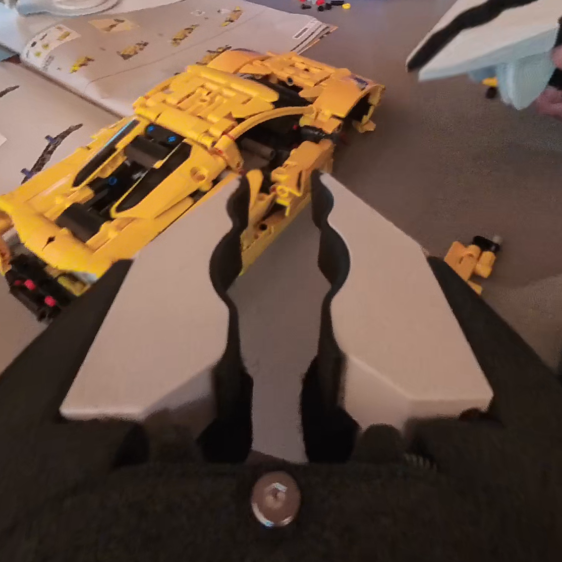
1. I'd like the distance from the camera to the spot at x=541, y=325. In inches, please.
8.5
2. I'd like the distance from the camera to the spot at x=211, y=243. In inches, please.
3.9
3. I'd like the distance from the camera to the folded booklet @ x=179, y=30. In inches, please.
15.7
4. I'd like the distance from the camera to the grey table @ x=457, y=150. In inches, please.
11.5
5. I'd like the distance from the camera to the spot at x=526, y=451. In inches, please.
2.5
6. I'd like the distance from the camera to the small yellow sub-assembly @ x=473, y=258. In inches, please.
9.1
